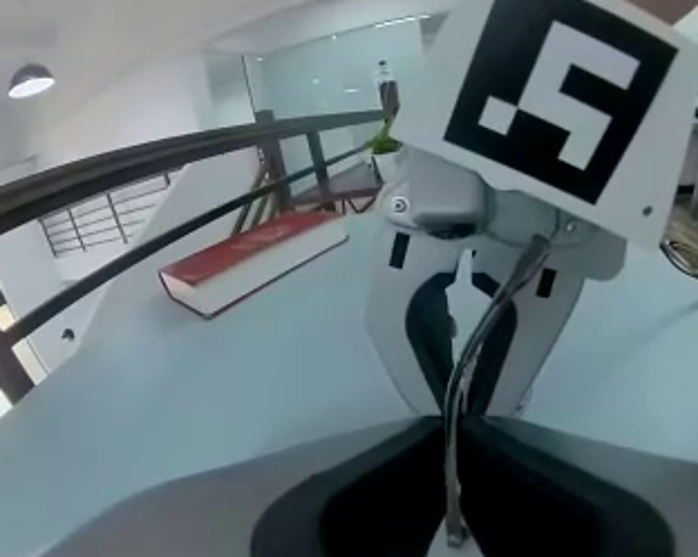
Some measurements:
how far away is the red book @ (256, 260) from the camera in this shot Approx. 50.0 cm
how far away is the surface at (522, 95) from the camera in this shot Approx. 7.5 cm
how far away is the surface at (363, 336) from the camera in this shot Approx. 34.1 cm
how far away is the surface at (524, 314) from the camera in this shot Approx. 13.2 cm
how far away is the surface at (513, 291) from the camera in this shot Approx. 12.7 cm
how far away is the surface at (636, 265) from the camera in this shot Approx. 29.9 cm
